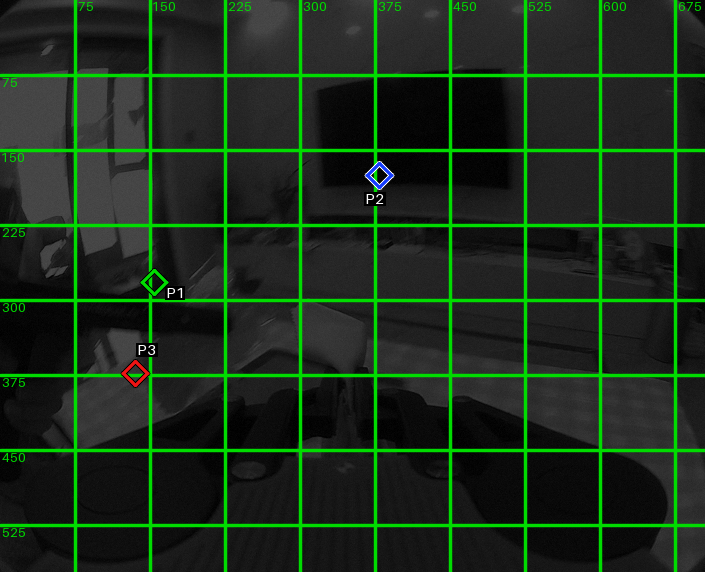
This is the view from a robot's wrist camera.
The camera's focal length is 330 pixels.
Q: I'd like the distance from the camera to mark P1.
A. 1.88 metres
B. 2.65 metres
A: B
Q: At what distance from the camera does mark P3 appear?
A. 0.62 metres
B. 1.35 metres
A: A
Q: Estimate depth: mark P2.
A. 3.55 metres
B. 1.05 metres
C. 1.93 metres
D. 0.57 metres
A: C
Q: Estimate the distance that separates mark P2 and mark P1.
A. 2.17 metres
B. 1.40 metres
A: A
